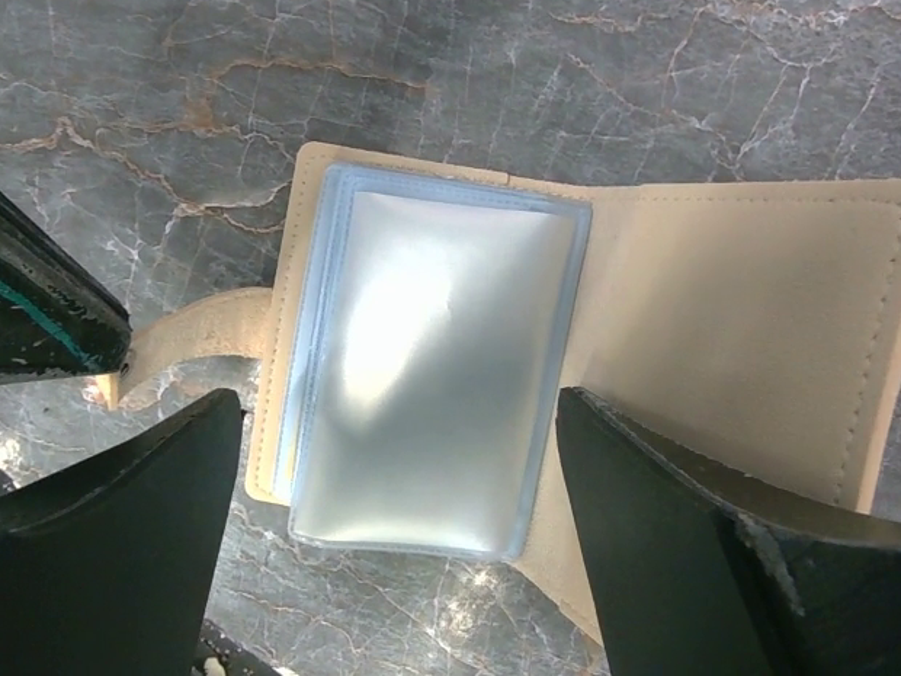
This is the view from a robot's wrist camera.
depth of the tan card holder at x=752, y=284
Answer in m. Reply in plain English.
The camera sees the tan card holder at a depth of 0.109 m.

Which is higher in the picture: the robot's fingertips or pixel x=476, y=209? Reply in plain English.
Pixel x=476, y=209 is higher in the picture.

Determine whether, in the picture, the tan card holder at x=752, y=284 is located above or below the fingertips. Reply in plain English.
The tan card holder at x=752, y=284 appears above the fingertips in the picture.

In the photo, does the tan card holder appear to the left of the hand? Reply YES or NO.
NO

